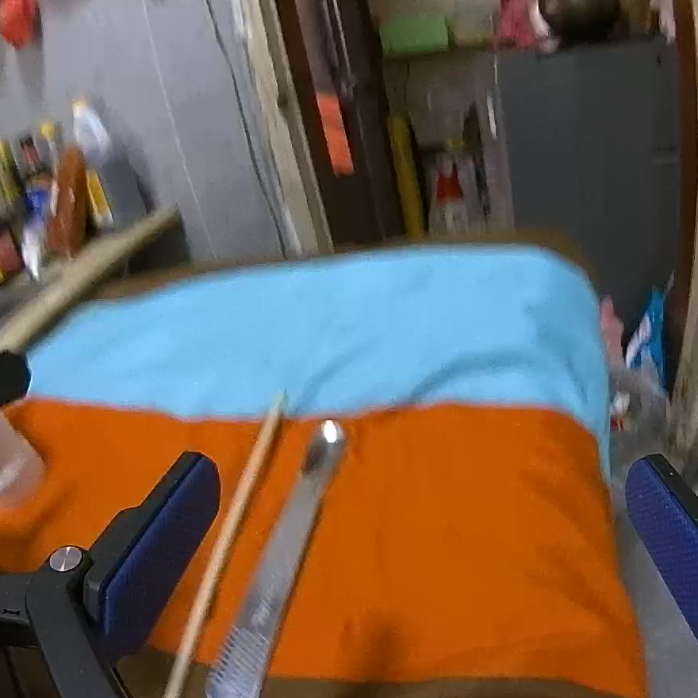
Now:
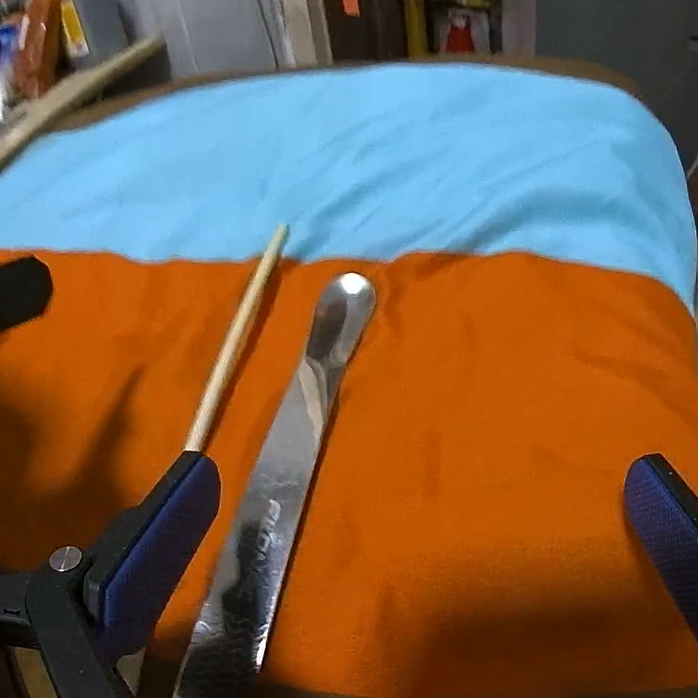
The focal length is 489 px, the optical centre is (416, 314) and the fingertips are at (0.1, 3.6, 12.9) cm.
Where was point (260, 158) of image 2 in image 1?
[264, 339]
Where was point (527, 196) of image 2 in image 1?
[453, 357]
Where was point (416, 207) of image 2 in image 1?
[376, 372]
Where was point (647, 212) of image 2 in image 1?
[548, 356]
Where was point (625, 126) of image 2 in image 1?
[538, 286]
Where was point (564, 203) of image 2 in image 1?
[480, 359]
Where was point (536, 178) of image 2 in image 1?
[461, 342]
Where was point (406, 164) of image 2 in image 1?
[369, 340]
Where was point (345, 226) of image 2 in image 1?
[326, 391]
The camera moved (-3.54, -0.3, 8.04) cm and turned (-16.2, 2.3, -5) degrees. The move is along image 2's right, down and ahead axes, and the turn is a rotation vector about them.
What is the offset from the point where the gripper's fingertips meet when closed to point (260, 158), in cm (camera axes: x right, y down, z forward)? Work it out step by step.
In image 1: (264, 339)
Lens distortion: too large to triangulate
Depth ≈ 23.7 cm
Right of the camera ≈ -8.1 cm
Down from the camera ≈ -8.1 cm
From the fingertips = (right, down, depth) - fingertips = (-8.1, -8.1, 23.7) - (0.1, 3.6, 12.9) = (-8.2, -11.7, 10.8) cm
Between the fingers? no
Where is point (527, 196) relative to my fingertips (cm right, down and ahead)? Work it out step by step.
In image 1: (453, 357)
Lens distortion: small
Without the rotation = (453, 357) rotated by (16.2, -2.3, 5) degrees = (436, 220)
Parallax in x = 436 - 527 = -91 px
Pixels from centre = 436 - 416 = 20 px
Depth = (focal length · move right - pixels from centre · move ahead) / parallax = (489 · (-3.54) - 20 · 8.04) / (-91) = (-1731.06 - 160.8) / (-91) = -1891.86 / (-91) = 20.8 cm
Right of the camera ≈ 4.9 cm
Down from the camera ≈ -5.2 cm
From the fingertips = (right, down, depth) - fingertips = (4.9, -5.2, 20.8) - (0.1, 3.6, 12.9) = (4.8, -8.8, 7.9) cm
Between the fingers? no
